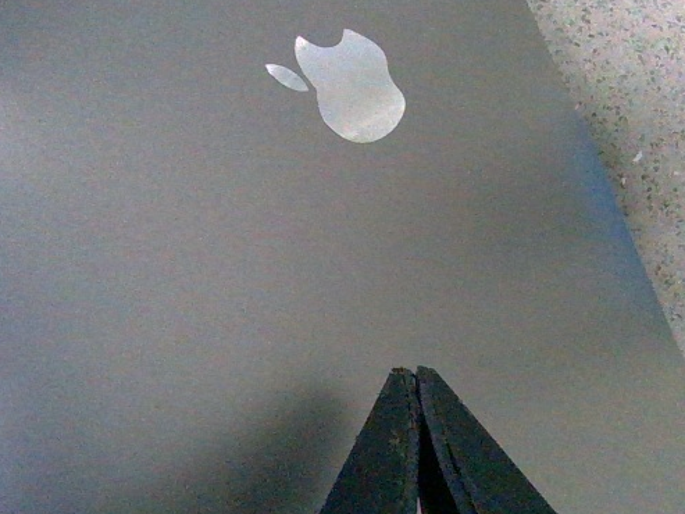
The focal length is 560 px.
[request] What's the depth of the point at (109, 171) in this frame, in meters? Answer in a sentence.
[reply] Along the camera's viewing axis, the point at (109, 171) is 0.13 meters out.
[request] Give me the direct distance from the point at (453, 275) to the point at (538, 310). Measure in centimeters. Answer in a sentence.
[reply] The actual distance between the point at (453, 275) and the point at (538, 310) is close to 4 centimeters.
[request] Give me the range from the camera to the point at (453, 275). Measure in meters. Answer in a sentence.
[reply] The distance between the lens and the point at (453, 275) is 0.18 meters.
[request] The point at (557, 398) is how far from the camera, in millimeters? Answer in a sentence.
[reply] The camera is separated from the point at (557, 398) by 185 millimeters.
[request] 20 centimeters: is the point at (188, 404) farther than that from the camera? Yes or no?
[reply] no
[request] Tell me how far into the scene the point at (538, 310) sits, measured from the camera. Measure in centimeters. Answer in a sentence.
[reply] From the viewpoint of this photo, the point at (538, 310) is 19 centimeters away.
